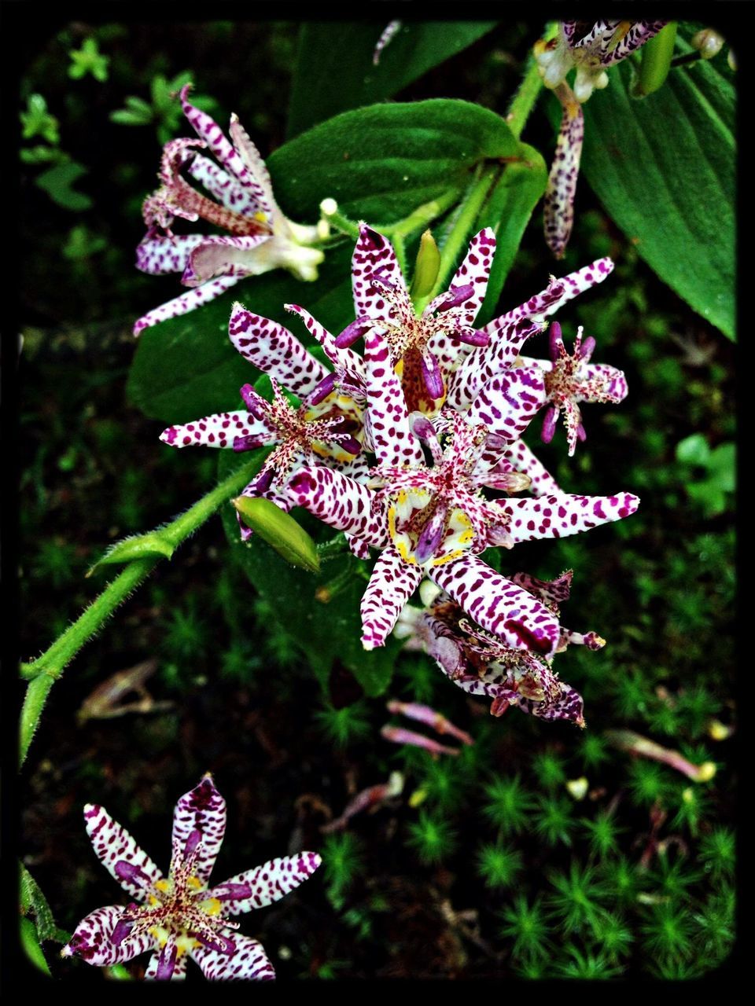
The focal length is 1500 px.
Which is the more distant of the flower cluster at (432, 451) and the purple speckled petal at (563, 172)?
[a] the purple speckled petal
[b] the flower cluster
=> a
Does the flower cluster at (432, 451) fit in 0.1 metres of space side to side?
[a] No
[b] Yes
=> b
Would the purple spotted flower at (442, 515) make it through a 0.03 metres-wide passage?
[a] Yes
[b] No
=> b
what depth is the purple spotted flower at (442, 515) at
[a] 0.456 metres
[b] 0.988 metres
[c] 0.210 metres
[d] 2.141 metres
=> c
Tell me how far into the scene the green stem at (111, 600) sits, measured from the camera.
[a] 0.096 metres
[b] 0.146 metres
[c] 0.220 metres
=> c
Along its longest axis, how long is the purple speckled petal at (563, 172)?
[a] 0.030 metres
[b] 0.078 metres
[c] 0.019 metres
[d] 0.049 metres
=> a
